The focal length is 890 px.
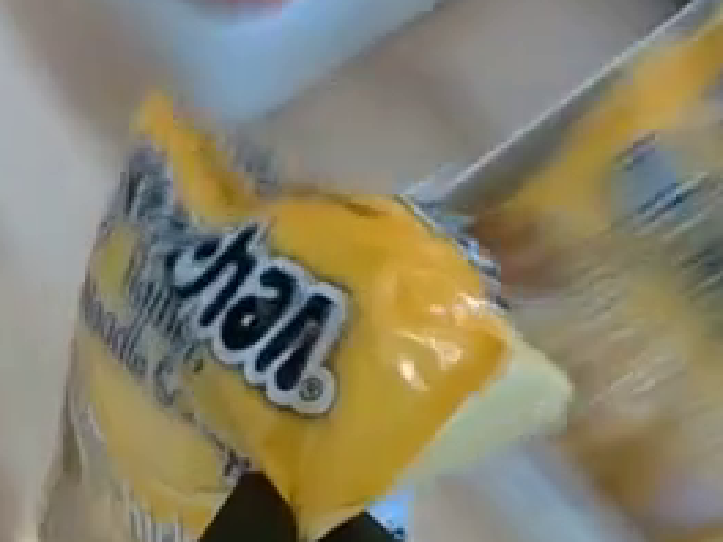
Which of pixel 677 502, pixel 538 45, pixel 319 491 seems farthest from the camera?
pixel 538 45

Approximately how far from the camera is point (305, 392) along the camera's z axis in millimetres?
97

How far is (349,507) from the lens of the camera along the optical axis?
91 millimetres

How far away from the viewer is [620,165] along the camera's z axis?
0.26 m

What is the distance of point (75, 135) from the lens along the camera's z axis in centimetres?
33.1

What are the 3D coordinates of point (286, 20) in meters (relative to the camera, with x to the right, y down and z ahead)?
(-0.027, -0.084, 0.309)

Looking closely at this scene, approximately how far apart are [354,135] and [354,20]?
1.61 inches

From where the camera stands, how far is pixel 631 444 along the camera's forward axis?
0.25m

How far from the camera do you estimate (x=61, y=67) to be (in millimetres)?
339

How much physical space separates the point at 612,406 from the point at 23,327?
19.6cm

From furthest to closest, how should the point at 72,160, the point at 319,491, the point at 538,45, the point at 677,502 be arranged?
the point at 538,45 → the point at 72,160 → the point at 677,502 → the point at 319,491

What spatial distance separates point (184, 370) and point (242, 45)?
22.7 cm

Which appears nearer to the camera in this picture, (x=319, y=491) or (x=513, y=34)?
(x=319, y=491)

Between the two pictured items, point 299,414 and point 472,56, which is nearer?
point 299,414

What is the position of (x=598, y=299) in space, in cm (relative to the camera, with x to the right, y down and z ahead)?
(6.3, 0.9, 26.1)

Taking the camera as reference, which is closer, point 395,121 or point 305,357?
point 305,357

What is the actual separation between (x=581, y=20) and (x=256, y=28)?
0.14 m

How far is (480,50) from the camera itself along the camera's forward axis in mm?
365

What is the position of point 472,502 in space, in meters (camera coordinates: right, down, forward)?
(0.037, 0.080, 0.312)

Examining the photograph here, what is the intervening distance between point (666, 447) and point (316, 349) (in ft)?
0.56

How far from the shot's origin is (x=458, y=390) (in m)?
0.10

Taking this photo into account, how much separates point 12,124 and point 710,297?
0.24m

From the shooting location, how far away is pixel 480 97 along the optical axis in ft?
1.18
